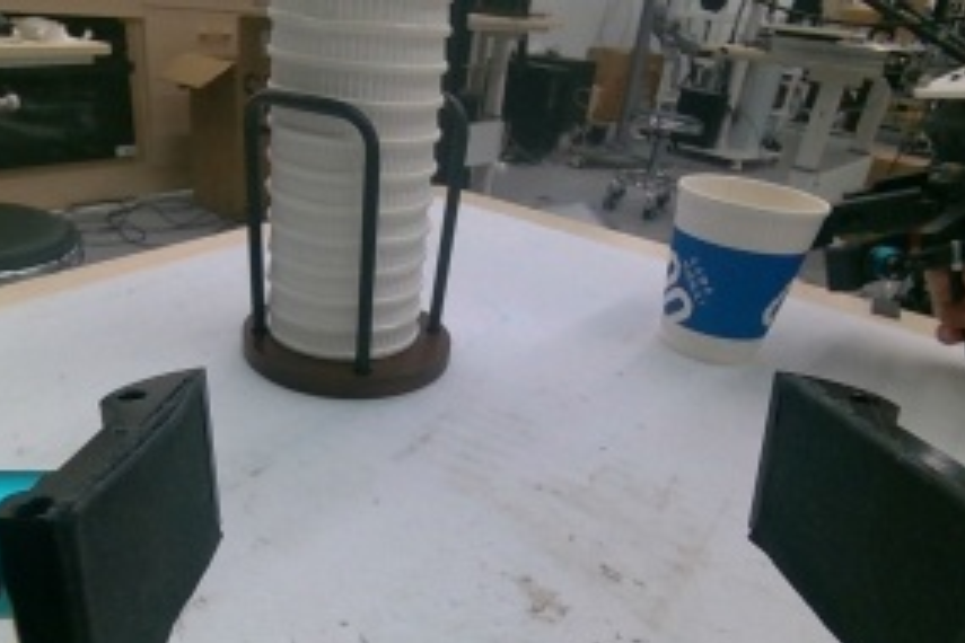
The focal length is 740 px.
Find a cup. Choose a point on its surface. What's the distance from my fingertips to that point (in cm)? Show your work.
Where the fingertips would meet: pixel (482, 454), depth ≈ 11.4 cm
Cup: pixel (746, 221), depth ≈ 37.3 cm
Forward = object depth - fingertip depth = 37.3 - 11.4 = 25.9 cm
Right of the fingertips ≈ 15.7 cm
Down from the fingertips ≈ -10.1 cm
Distance = √(forward² + right² + down²) = √(25.9² + 15.7² + (-10.1)²) = 31.9 cm
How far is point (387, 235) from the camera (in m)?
0.327
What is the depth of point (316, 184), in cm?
31.4
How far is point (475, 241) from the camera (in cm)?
57.9
